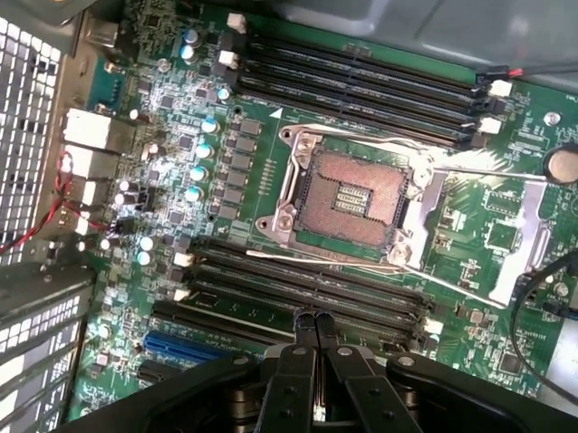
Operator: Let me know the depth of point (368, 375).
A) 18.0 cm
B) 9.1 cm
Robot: B
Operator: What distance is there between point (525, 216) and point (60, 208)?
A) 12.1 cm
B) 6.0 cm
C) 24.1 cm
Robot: C
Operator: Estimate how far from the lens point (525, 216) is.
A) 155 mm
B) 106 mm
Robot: A
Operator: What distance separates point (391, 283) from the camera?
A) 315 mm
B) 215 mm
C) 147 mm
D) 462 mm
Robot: B
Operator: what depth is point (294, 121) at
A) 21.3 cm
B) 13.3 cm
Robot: A
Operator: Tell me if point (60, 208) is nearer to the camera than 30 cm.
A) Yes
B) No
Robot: A
